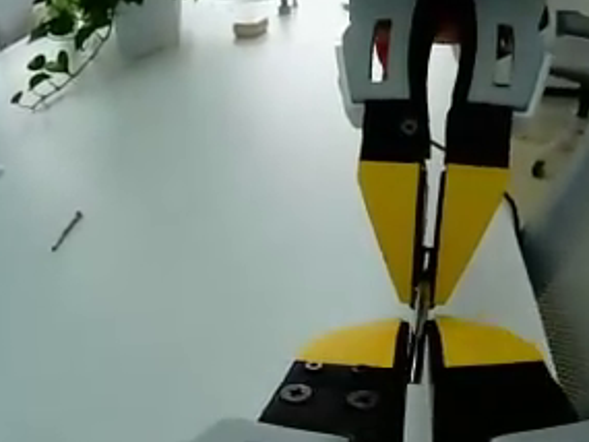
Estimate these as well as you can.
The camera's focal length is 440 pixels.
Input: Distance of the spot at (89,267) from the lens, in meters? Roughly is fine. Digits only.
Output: 0.33
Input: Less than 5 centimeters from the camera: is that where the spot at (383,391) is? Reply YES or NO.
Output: NO.
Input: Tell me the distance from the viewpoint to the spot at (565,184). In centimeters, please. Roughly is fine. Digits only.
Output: 26
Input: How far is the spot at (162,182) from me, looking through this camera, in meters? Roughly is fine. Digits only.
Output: 0.42
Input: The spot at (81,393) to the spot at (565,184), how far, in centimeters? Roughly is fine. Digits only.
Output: 36
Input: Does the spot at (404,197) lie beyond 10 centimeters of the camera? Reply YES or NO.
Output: YES.
